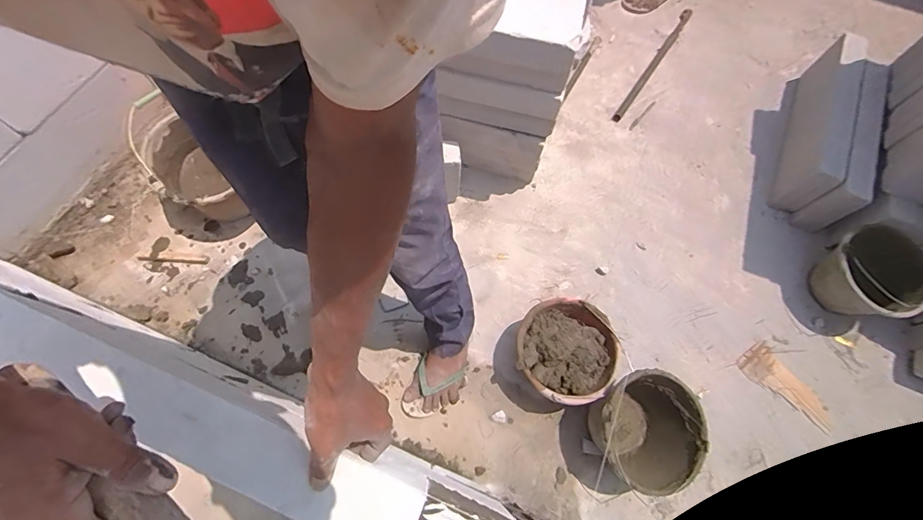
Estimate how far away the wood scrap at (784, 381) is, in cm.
116.4
